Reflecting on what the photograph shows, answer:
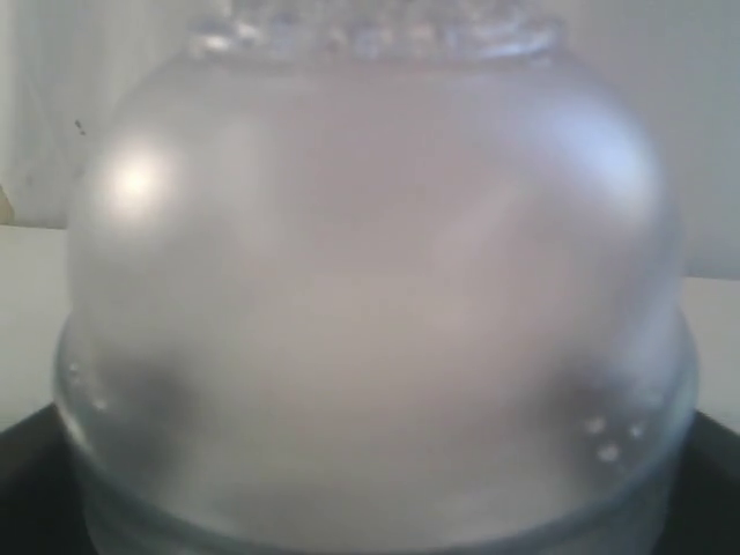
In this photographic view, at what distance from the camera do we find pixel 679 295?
335mm

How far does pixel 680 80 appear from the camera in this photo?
0.323m

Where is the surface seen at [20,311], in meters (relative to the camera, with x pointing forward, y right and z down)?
(0.388, -0.235, 0.040)

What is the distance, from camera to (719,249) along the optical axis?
360mm

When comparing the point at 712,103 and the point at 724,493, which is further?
the point at 712,103

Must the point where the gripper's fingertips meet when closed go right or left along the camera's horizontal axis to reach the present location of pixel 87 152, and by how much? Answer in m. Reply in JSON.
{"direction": "left", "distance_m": 0.232}

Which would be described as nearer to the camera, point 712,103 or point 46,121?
point 712,103

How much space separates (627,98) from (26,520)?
34.8 cm

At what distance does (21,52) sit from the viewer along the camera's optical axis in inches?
17.60

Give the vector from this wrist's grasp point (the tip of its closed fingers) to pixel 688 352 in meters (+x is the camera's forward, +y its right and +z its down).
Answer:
(0.167, 0.158, 0.016)

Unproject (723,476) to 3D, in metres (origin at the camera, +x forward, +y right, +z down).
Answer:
(0.078, 0.048, 0.031)

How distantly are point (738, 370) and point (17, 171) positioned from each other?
552mm

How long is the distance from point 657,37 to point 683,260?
0.140m

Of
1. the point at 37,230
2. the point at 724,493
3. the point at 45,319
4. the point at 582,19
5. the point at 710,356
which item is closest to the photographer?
the point at 724,493

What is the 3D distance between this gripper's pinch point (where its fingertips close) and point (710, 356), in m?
0.234

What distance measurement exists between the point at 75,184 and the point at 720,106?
18.67 inches

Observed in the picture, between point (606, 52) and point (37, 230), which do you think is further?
point (37, 230)

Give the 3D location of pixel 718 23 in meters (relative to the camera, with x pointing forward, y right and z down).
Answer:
(0.305, 0.186, -0.122)

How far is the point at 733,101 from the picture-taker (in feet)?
1.050

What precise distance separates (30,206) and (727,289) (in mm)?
552

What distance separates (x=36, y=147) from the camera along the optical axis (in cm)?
48.7

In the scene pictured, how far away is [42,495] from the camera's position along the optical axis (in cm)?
8.2

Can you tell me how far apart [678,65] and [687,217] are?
94mm

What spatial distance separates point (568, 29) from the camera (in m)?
0.328

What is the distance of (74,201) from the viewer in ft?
1.574

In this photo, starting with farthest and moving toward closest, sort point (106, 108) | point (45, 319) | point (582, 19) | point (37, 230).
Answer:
point (37, 230) → point (106, 108) → point (45, 319) → point (582, 19)

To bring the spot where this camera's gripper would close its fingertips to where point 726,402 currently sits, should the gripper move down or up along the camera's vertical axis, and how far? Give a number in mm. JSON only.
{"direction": "down", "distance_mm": 33}
